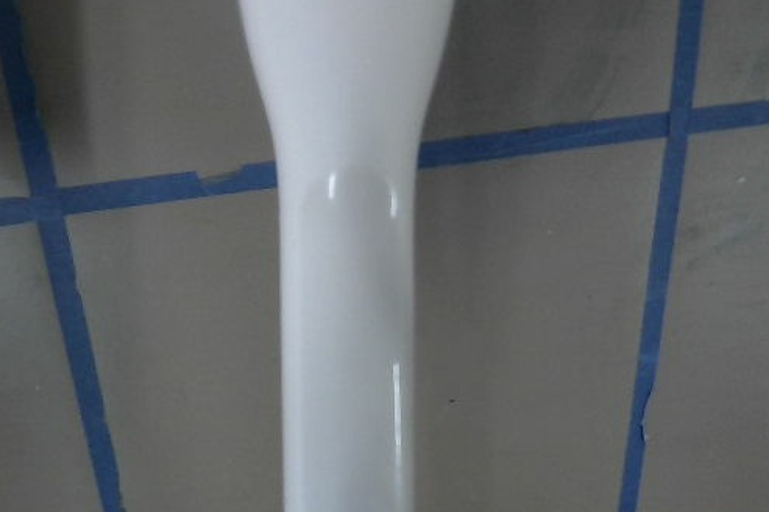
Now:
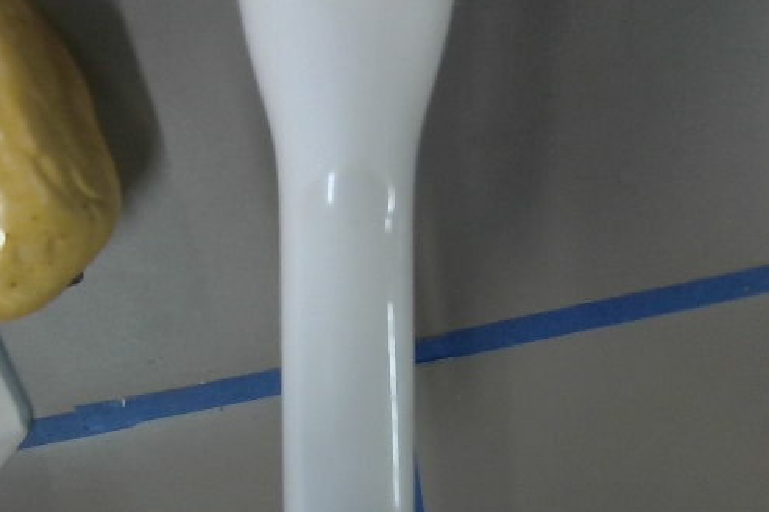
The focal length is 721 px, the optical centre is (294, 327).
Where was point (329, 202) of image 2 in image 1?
moved
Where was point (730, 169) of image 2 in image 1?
out of view
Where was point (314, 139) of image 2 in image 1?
moved
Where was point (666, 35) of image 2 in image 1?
out of view
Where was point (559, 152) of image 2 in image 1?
out of view
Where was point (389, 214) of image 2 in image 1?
moved
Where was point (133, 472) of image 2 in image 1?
out of view
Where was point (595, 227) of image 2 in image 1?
out of view
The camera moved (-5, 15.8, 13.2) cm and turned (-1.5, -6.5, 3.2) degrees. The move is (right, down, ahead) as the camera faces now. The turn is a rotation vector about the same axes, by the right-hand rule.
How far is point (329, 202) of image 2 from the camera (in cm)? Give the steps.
Same point in image 1: it moved, so can't triangulate
Depth ≈ 11.6 cm
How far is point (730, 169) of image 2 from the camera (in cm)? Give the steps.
Same point in image 1: out of view, so can't triangulate
Depth ≈ 21.7 cm
